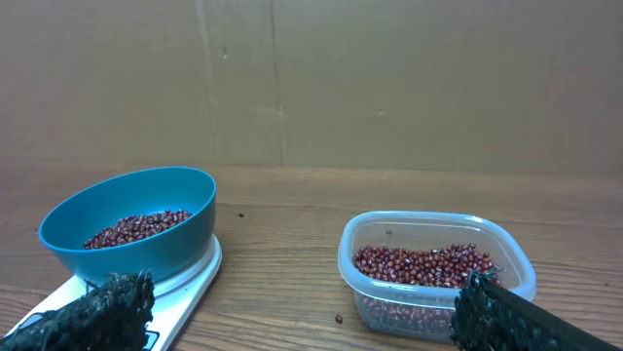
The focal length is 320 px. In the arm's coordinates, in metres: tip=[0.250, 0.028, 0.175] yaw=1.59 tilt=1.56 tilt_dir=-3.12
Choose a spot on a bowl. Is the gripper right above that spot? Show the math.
Bowl: at (166, 243)
Where the gripper would land: below the picture
Error right in the picture ≈ -0.132 m
Error up in the picture ≈ 0.156 m
Picture right, in the arm's axes = (cos(yaw), sin(yaw)) = (cos(1.59), sin(1.59)) = (-0.019, 1.000)
Picture up, in the arm's axes = (-sin(yaw), cos(yaw)) = (-1.000, -0.019)
Move = error right × picture right + error up × picture up = -0.132 × (-0.019, 1.000) + 0.156 × (-1.000, -0.019) = (-0.153, -0.135) m
New position = tip + move = (0.250, 0.028) + (-0.153, -0.135) = (0.097, -0.107) m
Length of the move = √((-0.153)² + (-0.135)²) = 0.204 m
Lined up (within 0.02 m)? 0.204 ≥ 0.02, so no
